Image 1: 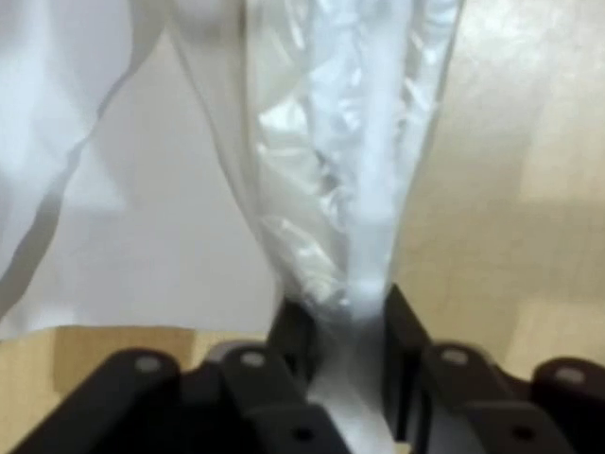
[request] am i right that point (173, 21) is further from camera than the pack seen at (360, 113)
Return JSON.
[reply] {"value": true}
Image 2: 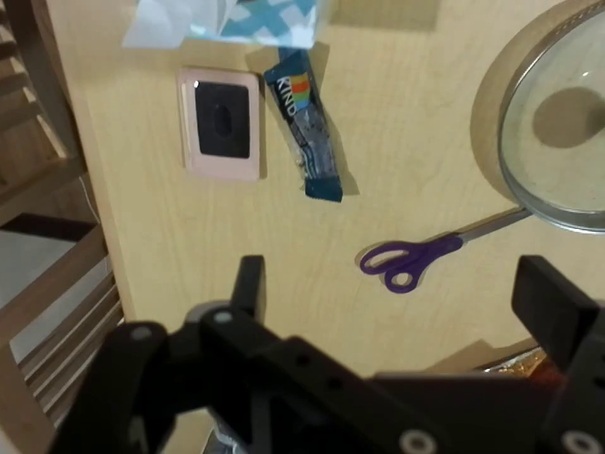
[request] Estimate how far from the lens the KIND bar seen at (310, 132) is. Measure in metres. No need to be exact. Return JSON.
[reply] {"value_m": 0.43}
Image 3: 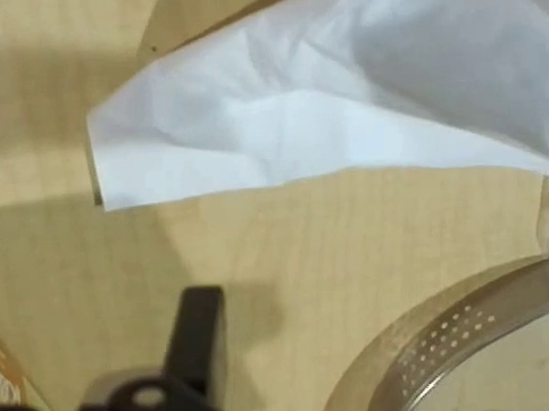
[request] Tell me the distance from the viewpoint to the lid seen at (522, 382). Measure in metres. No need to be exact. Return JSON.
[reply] {"value_m": 0.37}
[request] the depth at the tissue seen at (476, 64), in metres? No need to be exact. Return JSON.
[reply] {"value_m": 0.23}
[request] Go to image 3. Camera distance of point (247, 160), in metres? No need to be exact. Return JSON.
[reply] {"value_m": 0.27}
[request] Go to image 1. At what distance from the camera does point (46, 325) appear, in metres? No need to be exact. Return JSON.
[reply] {"value_m": 0.24}
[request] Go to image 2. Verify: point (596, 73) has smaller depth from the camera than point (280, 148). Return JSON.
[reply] {"value": true}
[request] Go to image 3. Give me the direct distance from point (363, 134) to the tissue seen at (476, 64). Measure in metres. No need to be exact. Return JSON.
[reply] {"value_m": 0.05}
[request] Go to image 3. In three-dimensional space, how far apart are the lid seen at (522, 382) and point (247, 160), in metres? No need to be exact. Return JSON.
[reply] {"value_m": 0.19}
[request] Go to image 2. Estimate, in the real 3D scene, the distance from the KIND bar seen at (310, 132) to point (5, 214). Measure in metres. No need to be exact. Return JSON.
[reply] {"value_m": 0.52}
